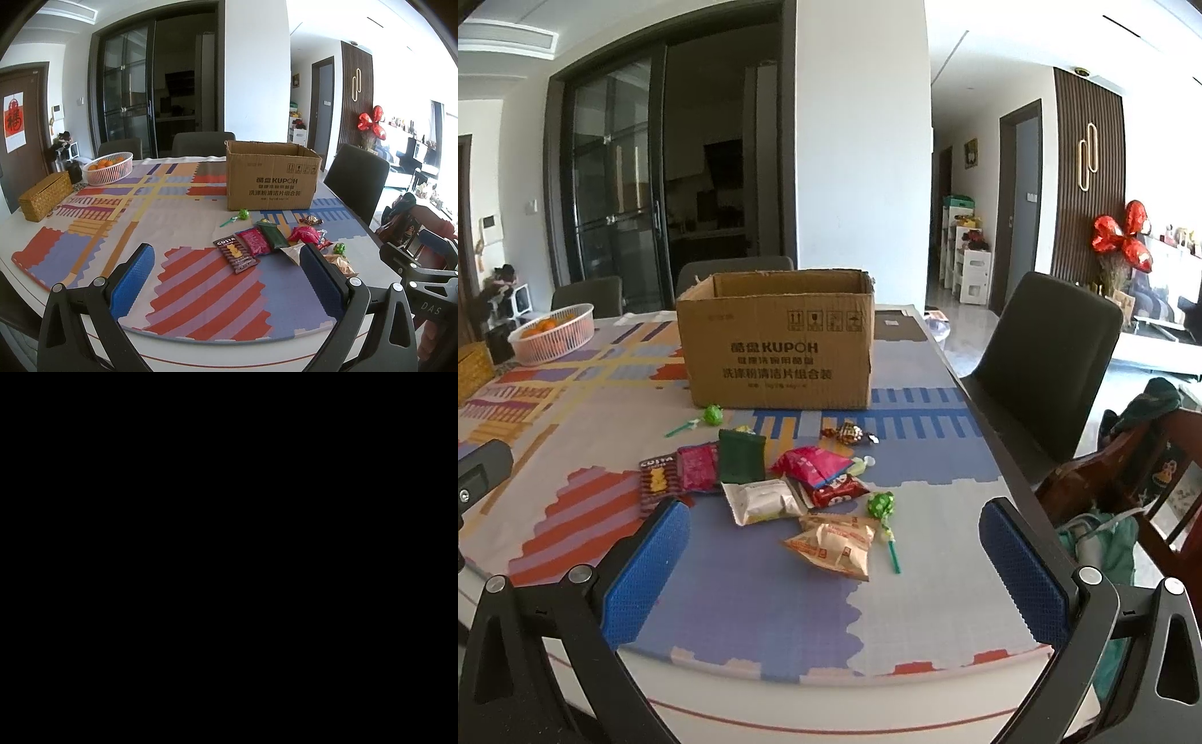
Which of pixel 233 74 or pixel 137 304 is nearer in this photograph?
pixel 137 304

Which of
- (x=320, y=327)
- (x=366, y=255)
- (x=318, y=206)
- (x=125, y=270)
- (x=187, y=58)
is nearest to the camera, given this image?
(x=125, y=270)

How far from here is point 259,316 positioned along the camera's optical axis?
0.207 m

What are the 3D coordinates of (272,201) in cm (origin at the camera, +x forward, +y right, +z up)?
(43.6, 11.7, -1.7)

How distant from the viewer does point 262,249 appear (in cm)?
31.8

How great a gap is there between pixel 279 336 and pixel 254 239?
19.3cm

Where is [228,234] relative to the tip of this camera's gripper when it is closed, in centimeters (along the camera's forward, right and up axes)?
(24.3, 0.3, -5.2)

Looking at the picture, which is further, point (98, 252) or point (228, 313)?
point (98, 252)

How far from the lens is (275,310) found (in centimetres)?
21.5

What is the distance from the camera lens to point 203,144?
97.3 cm

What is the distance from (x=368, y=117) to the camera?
1.816m

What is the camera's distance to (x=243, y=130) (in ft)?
5.044

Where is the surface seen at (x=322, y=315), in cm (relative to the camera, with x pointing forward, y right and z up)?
(19.1, 14.5, -18.4)

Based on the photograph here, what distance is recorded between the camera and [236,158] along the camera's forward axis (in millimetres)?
380

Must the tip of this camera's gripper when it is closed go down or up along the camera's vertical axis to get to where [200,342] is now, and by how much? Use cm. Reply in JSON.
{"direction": "down", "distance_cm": 16.1}

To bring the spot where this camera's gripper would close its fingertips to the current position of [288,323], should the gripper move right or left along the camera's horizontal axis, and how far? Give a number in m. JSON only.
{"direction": "right", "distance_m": 0.089}

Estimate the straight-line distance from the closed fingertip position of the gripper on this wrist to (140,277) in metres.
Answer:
0.069

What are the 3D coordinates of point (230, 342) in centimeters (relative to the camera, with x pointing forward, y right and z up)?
(17.1, 0.5, -19.5)

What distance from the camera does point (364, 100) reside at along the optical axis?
1.815 meters

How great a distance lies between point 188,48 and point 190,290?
2.236 metres

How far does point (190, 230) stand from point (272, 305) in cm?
23.8

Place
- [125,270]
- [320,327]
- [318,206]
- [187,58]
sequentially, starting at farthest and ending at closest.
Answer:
[187,58]
[318,206]
[320,327]
[125,270]

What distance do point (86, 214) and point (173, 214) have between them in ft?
0.977

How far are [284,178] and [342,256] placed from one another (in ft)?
0.738

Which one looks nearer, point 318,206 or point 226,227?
point 226,227

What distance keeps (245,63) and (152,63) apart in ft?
3.049

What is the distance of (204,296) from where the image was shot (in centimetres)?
24.0
